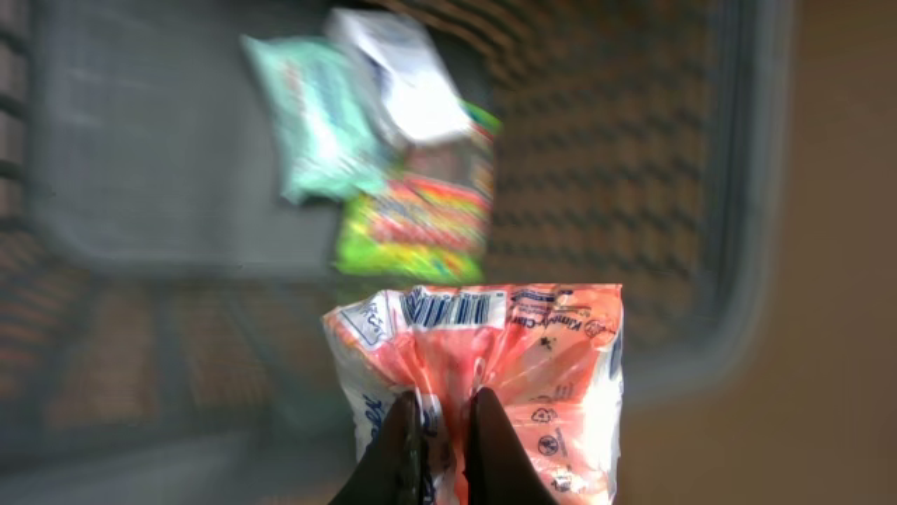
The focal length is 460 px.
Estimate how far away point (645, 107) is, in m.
0.342
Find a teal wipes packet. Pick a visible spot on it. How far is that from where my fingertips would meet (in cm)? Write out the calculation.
Where the fingertips would meet: pixel (446, 414), depth ≈ 9.5 cm
Teal wipes packet: pixel (334, 155), depth ≈ 35.1 cm
Forward = object depth - fingertip depth = 35.1 - 9.5 = 25.6 cm
Right of the fingertips ≈ -8.9 cm
Down from the fingertips ≈ -10.9 cm
Straight-line distance = √(forward² + right² + down²) = √(25.6² + (-8.9)² + (-10.9)²) = 29.2 cm
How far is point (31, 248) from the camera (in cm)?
26.9
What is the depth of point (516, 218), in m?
0.438
